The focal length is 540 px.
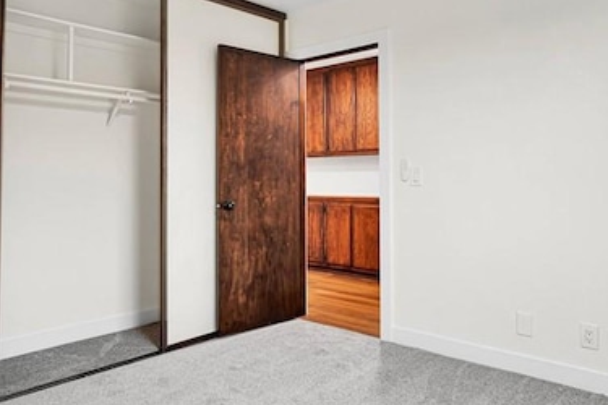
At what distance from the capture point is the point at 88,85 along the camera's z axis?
128 inches

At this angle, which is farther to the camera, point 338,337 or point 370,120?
point 370,120

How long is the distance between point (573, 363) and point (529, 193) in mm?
897

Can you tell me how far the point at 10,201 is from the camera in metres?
3.27

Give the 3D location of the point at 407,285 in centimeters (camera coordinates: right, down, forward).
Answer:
(66, 53, 365)

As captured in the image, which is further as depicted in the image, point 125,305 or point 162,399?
point 125,305

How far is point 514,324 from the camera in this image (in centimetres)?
321

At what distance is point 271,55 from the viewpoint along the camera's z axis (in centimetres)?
404

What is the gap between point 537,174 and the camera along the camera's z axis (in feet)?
10.1

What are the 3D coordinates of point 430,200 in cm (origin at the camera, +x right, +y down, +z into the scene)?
(79, -2, 351)

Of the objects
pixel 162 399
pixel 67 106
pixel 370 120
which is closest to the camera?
pixel 162 399

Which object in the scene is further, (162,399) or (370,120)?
(370,120)

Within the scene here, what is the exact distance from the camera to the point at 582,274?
296 centimetres

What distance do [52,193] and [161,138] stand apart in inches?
32.6

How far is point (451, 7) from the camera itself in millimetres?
3353

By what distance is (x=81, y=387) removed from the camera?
2.79 meters

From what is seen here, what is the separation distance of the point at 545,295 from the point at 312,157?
3721 millimetres

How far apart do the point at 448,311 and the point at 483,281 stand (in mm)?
312

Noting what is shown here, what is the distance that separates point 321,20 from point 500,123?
62.9 inches

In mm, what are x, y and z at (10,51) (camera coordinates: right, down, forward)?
(-1850, -954, 3217)

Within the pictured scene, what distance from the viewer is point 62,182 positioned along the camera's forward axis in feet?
11.6

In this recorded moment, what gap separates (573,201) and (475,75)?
89cm

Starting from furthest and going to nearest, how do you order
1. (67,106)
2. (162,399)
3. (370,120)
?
(370,120) > (67,106) > (162,399)
